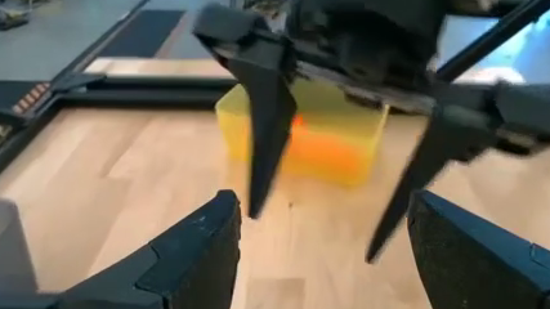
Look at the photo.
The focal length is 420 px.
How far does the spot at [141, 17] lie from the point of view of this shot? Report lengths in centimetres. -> 344.5 centimetres
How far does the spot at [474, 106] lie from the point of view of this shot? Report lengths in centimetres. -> 18.7 centimetres
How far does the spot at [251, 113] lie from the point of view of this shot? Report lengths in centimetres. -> 20.9 centimetres
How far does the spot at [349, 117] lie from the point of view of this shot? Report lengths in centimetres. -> 53.6 centimetres
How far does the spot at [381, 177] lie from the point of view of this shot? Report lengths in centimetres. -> 46.9 centimetres
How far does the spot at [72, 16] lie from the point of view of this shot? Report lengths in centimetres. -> 356.8 centimetres
